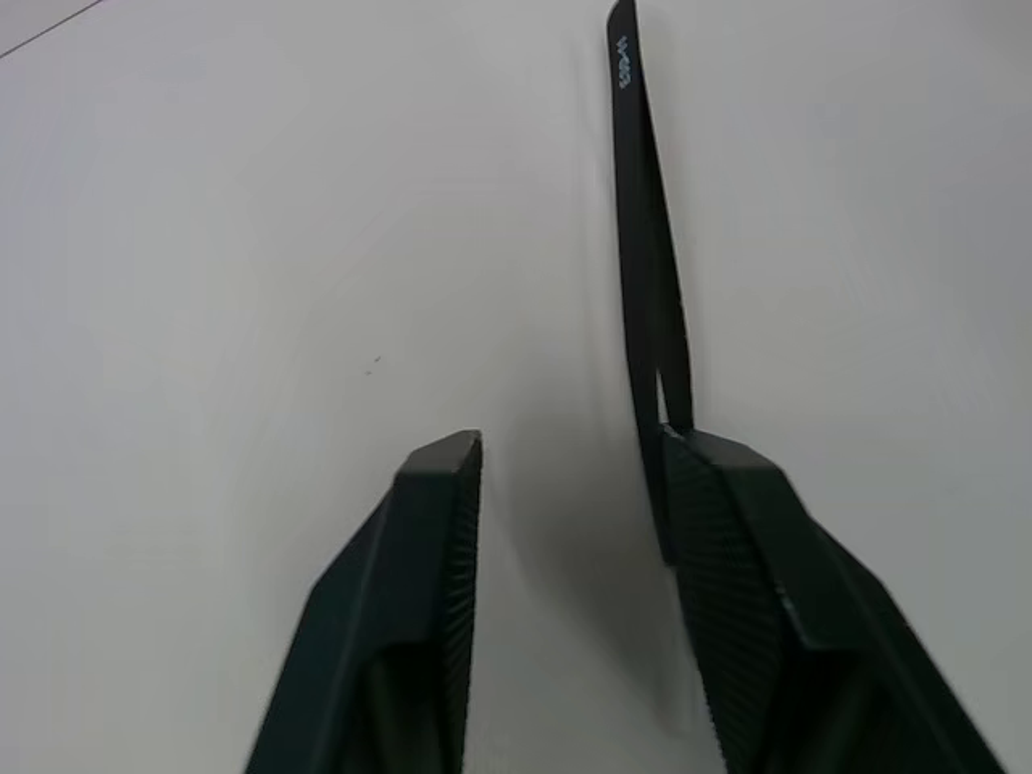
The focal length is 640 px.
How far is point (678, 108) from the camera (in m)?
0.131
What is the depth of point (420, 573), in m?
0.063
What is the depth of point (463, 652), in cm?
7.0
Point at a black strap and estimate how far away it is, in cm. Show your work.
Location: (653, 315)
Endpoints: (621, 284), (675, 279)
Size in pixels = sqrt((675 - 621)**2 + (284 - 279)**2) = 54 px
Real size ~ 1.0 cm
Distance = focal length * real size / size in pixels = 640 * 1.0 / 54 = 11.9 cm
